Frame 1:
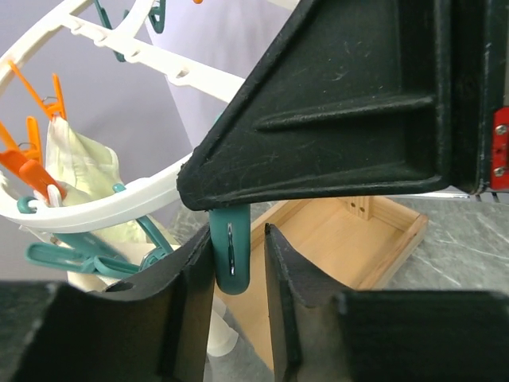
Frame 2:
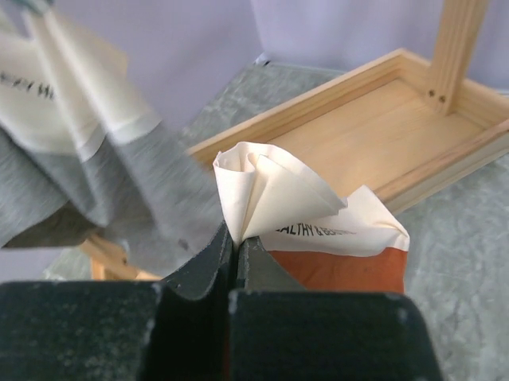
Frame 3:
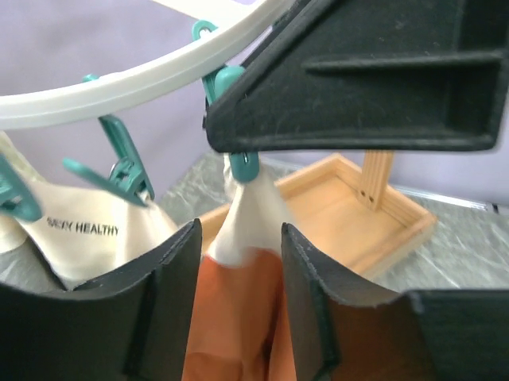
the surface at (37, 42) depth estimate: 422 mm
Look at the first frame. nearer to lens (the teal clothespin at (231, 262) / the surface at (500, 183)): the surface at (500, 183)
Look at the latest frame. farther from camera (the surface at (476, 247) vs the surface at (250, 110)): the surface at (476, 247)
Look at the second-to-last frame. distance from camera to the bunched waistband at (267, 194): 124 mm
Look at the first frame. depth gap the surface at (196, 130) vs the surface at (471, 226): 197 mm
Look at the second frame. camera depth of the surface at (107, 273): 366 mm
